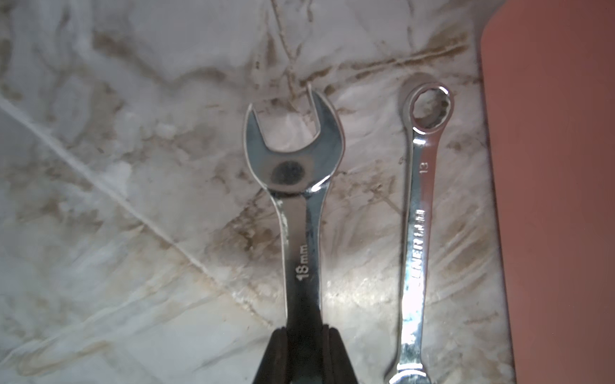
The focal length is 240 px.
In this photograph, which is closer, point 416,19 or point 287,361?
point 287,361

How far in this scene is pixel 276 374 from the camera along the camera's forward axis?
59 millimetres

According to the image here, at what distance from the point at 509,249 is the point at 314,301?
0.103 meters

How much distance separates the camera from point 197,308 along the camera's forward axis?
13.8cm

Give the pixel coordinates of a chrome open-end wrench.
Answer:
(294,156)

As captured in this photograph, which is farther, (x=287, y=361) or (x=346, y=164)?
(x=346, y=164)

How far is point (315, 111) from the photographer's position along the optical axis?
0.118 meters

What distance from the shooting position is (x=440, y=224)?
0.123 m

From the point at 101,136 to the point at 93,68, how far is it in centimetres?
3.1

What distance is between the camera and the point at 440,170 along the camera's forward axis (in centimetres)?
11.9

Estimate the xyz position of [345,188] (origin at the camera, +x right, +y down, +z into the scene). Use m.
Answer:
(0.020, -0.001, 0.123)

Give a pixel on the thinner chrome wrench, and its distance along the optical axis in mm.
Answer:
(419, 221), 123 mm

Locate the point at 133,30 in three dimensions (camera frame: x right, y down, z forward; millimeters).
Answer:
(-84, -73, 119)

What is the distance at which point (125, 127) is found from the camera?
12.6 cm

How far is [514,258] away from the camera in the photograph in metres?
0.112

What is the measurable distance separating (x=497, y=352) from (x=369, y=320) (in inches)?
2.92

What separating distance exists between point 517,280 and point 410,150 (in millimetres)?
77

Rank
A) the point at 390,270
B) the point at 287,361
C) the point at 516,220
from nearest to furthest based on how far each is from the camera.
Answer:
the point at 287,361
the point at 516,220
the point at 390,270

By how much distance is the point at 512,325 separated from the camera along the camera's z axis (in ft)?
0.408
